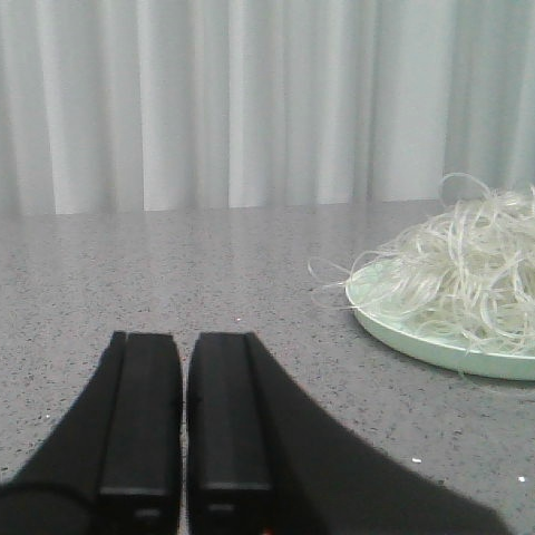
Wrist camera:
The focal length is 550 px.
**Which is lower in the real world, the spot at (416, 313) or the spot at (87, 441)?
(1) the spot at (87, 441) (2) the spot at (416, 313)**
2

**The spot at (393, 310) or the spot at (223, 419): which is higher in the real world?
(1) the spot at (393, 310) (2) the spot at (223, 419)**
2

